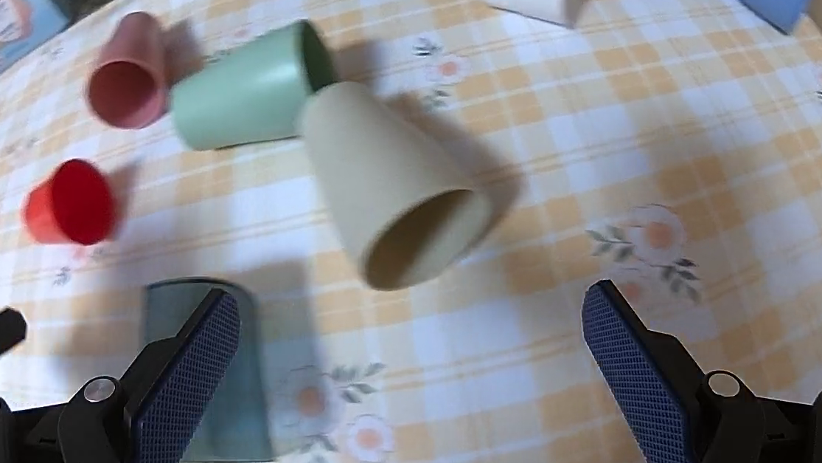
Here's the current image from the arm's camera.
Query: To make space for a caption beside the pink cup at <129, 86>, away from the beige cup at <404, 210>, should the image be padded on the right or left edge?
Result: Left
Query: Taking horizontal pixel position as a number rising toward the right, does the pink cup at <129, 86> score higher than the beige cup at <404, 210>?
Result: No
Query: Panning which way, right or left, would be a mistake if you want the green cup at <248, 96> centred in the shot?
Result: Right
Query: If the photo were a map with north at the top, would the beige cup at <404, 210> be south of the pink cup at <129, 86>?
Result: Yes
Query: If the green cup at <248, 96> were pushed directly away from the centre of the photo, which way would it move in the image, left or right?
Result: Left
